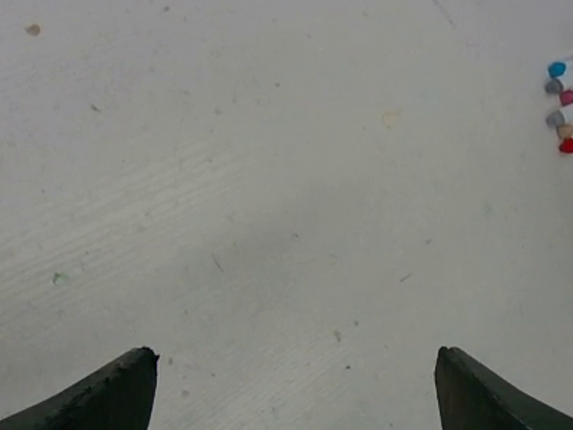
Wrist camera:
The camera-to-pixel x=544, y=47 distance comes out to eighteen inches.
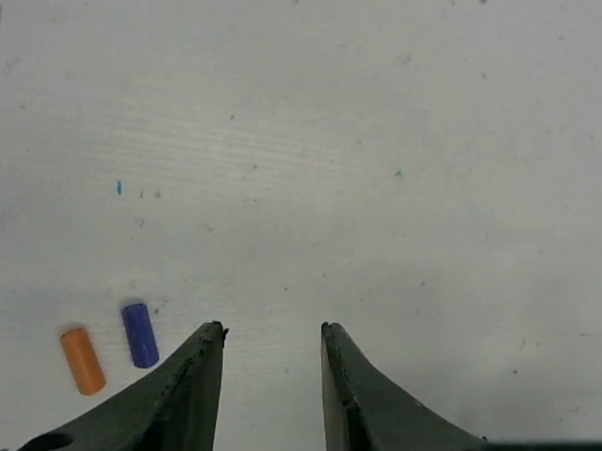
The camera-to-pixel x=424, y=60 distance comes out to twelve inches.
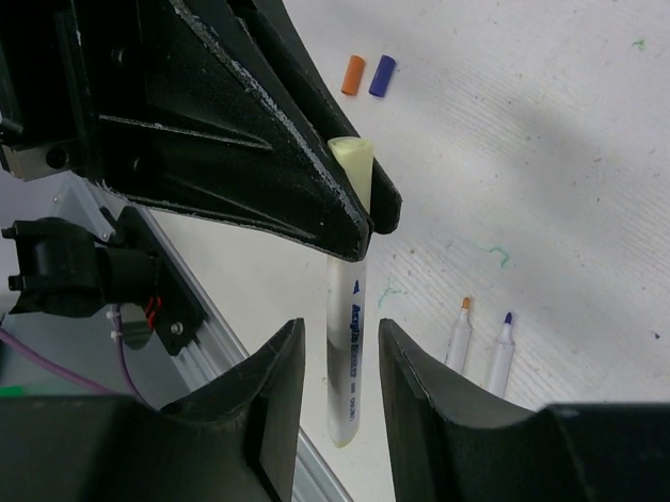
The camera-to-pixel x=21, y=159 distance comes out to four inches.
